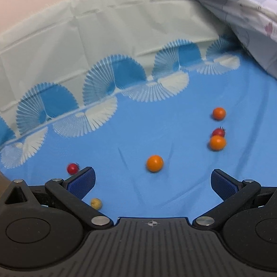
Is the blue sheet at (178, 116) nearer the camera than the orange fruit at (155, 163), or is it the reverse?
The orange fruit is closest.
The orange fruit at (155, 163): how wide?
About 0.038 metres, judging by the image.
